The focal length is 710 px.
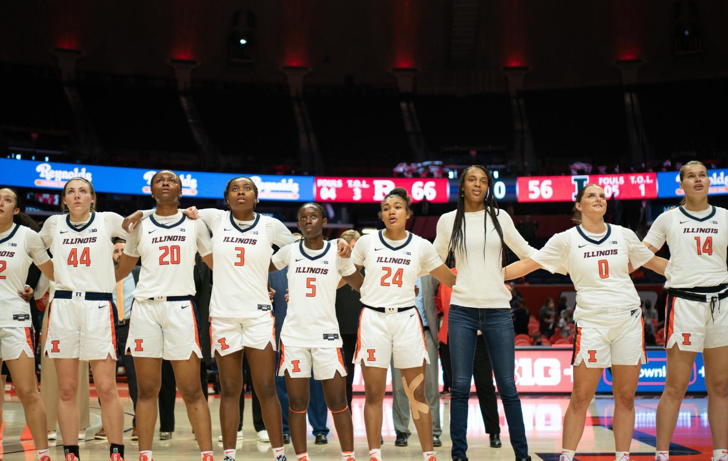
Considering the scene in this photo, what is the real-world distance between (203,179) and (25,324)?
54.4 ft

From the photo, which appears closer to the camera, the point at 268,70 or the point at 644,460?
the point at 644,460

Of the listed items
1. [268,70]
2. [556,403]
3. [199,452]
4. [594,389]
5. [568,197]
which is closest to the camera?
[594,389]

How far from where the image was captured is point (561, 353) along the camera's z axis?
381 inches

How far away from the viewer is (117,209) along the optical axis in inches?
853

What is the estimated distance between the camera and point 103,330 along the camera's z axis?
4.68m

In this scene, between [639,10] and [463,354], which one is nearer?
[463,354]

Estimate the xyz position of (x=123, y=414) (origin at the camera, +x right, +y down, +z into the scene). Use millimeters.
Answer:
(-1619, 1237, 4722)

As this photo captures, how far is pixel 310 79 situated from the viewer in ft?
88.0

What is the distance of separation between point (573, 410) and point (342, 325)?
105 inches

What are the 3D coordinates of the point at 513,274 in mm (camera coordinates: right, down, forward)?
(1031, 304, 4887)

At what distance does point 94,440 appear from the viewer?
6.40 meters

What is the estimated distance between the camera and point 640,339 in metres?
4.59

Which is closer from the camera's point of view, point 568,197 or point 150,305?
point 150,305

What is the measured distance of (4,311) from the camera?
15.7 ft

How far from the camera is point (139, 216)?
15.7 feet

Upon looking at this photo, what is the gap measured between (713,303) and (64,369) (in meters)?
4.37

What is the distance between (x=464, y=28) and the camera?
80.4 ft

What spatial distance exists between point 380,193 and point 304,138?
587 centimetres

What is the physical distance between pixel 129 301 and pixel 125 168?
14.6 m

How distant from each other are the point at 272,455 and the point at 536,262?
8.64 feet

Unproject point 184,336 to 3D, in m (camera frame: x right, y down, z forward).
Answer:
(-1.18, 0.69, 4.59)

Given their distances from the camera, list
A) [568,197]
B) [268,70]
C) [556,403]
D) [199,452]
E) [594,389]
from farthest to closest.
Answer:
[268,70], [568,197], [556,403], [199,452], [594,389]
